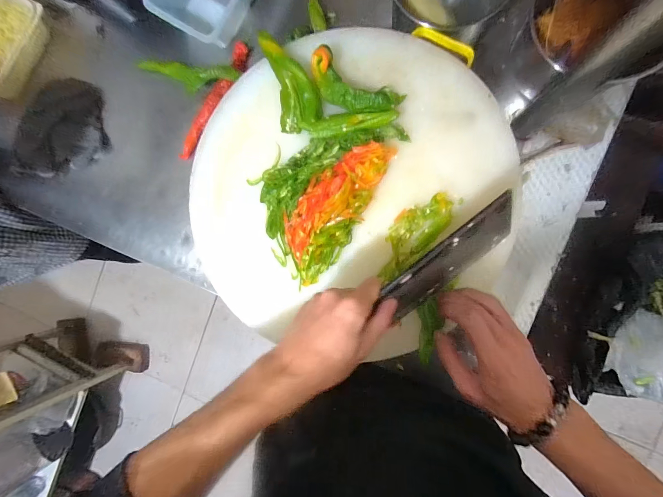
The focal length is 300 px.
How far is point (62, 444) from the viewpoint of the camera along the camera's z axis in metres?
1.161

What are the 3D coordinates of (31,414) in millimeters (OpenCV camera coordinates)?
(-1014, 561, 1030)

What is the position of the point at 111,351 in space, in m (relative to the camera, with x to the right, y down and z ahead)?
(-1.025, 0.480, 1.417)

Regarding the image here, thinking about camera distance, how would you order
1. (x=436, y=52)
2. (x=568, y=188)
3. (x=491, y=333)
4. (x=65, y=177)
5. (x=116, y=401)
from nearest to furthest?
(x=491, y=333)
(x=436, y=52)
(x=568, y=188)
(x=65, y=177)
(x=116, y=401)

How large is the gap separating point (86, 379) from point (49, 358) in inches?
8.99

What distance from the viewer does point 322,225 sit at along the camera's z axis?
0.368 meters

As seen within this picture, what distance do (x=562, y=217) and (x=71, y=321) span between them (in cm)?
195.1

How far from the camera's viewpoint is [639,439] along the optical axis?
1128 millimetres

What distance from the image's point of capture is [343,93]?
367 millimetres

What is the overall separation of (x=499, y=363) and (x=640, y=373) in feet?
1.883

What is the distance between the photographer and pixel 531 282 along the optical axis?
0.465 m

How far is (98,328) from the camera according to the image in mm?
1454

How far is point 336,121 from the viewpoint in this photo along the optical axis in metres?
0.377

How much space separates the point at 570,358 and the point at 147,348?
163.1 centimetres

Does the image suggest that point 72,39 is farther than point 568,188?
Yes

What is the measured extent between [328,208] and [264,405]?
0.219m

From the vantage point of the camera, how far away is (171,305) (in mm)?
1510

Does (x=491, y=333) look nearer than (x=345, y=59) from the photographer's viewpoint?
Yes

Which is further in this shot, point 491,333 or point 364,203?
point 364,203

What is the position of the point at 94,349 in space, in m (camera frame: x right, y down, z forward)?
(-1.129, 0.482, 1.449)

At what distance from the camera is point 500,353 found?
11.43 inches

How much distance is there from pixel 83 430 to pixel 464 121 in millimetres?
1768

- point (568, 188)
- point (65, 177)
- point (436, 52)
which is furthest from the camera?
point (65, 177)
